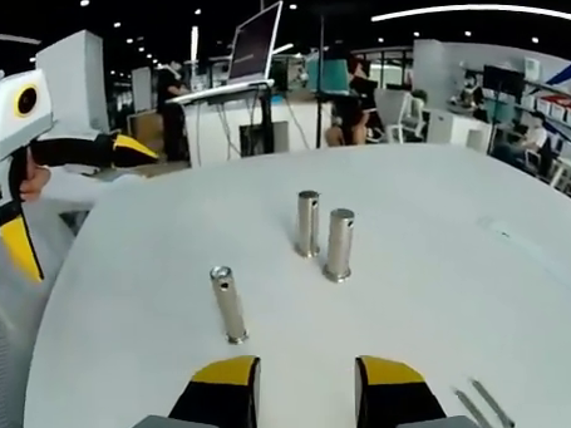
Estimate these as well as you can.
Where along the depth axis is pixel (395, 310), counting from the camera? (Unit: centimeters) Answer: 19.6 centimeters
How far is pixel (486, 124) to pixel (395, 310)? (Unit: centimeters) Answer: 397.5 centimeters
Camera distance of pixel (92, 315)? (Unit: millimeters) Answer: 187 millimeters
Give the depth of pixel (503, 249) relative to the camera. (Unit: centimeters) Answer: 26.3 centimeters
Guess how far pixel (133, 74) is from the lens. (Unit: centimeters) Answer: 364.9 centimeters
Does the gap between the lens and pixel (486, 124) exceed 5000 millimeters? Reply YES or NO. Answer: NO
